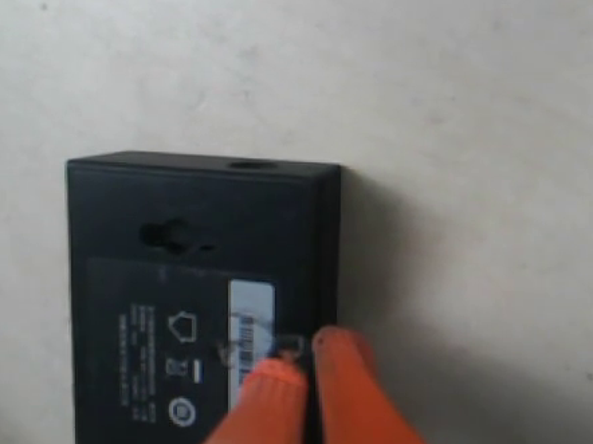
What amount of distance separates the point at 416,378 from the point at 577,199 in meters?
0.048

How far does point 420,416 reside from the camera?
5.39 inches

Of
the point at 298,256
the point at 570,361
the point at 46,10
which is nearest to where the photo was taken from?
the point at 298,256

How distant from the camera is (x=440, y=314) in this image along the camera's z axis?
0.434ft

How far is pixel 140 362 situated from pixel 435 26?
3.19 inches

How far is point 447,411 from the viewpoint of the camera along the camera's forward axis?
135 millimetres

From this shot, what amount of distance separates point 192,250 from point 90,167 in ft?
0.077

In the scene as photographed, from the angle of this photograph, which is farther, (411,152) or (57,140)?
(57,140)

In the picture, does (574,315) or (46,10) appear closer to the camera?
(574,315)

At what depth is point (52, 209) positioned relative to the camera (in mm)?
158

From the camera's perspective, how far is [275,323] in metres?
0.109

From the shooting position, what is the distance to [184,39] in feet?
0.455

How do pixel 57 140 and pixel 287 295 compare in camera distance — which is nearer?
pixel 287 295

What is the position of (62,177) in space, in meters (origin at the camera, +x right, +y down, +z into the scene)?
(-0.054, -0.010, 0.156)

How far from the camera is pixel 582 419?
0.128m

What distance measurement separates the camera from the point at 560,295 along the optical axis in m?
0.124

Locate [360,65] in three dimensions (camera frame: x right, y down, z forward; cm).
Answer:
(1.2, -3.0, 12.7)

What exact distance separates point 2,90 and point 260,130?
6.6 cm

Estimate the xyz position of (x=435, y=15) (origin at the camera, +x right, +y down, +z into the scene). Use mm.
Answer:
(26, -38, 121)

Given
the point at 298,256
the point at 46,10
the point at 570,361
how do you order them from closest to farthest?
the point at 298,256, the point at 570,361, the point at 46,10

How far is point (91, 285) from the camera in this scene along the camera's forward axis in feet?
0.393

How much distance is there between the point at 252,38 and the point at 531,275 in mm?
72
